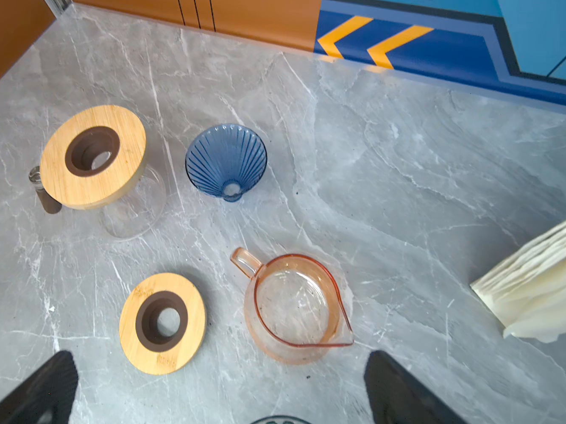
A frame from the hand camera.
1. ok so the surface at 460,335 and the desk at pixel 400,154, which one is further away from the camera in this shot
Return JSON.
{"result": "desk at pixel 400,154"}
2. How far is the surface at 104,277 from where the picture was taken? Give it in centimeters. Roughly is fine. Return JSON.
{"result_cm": 34}
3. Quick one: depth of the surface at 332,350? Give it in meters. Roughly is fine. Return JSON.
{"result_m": 0.33}
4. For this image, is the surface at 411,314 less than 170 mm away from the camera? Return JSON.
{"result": false}
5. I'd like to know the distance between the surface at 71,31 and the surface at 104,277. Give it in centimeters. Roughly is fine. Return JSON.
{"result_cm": 52}
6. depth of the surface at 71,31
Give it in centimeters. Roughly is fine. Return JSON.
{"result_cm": 52}
